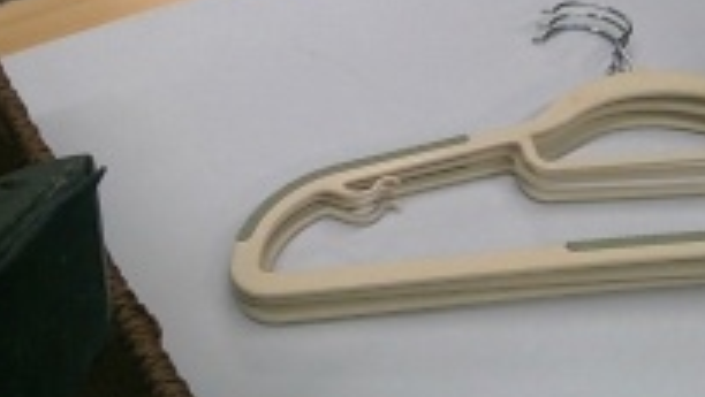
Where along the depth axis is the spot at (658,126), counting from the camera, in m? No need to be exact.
0.39 m from the camera.
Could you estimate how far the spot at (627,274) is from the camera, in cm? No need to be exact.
31 cm, roughly.
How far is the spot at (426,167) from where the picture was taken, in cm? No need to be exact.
It's about 36 cm away.
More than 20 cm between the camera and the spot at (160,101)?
yes
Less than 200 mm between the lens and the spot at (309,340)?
no
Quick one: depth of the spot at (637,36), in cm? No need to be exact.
Estimated at 46 cm.
